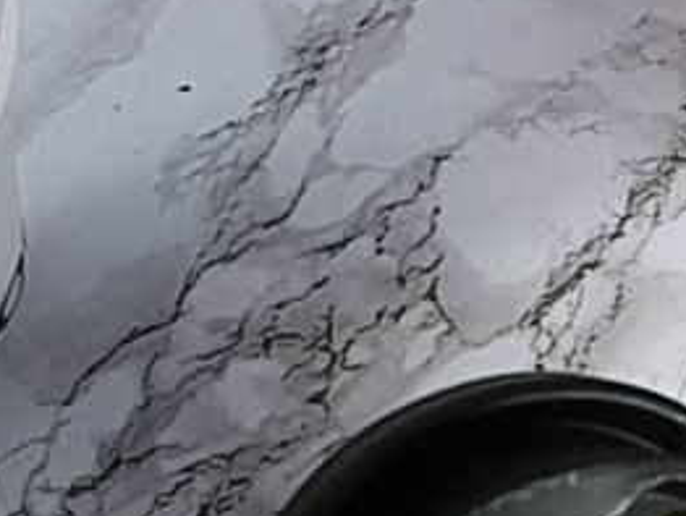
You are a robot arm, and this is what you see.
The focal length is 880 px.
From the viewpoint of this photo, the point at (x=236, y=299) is 22.2 centimeters away.
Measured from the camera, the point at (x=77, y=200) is 22.2 centimeters away.
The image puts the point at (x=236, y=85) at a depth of 24.2 centimeters.
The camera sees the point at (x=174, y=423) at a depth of 20.9 centimeters.
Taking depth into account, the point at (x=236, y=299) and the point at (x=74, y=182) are 5.3 centimeters apart.
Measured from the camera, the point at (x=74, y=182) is 22.4 centimeters away.
